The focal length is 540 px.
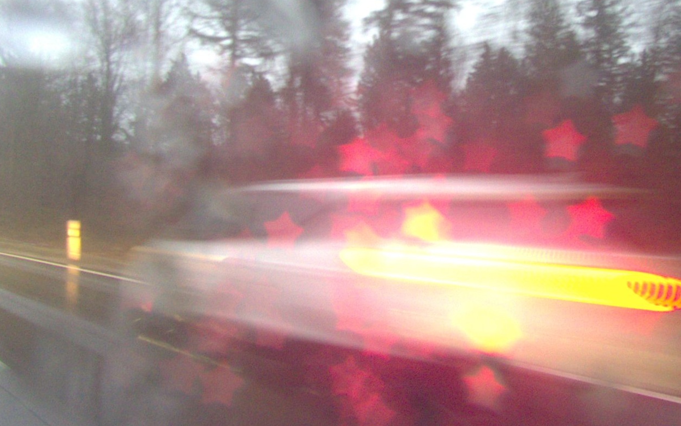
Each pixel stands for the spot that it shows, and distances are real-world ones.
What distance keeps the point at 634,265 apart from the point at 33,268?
17.9 m

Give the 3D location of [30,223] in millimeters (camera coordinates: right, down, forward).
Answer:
(-18930, 549, 36197)

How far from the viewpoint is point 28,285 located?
35.0 ft

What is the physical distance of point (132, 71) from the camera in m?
47.7

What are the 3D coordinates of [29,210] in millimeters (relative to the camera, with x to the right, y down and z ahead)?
(-21360, -268, 40652)

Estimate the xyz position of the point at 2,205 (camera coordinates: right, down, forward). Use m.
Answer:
(-24.86, -0.68, 43.75)

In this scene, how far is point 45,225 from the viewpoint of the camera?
36708mm

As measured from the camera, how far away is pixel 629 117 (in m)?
2.59

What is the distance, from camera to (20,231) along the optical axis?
116 feet

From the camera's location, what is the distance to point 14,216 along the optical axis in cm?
3974

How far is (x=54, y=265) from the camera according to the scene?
14438 mm

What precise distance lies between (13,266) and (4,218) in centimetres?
2771

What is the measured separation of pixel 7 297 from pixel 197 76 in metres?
27.3

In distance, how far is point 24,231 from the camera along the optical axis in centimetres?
3514

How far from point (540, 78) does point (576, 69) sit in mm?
3104

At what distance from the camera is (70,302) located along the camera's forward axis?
15.9 metres
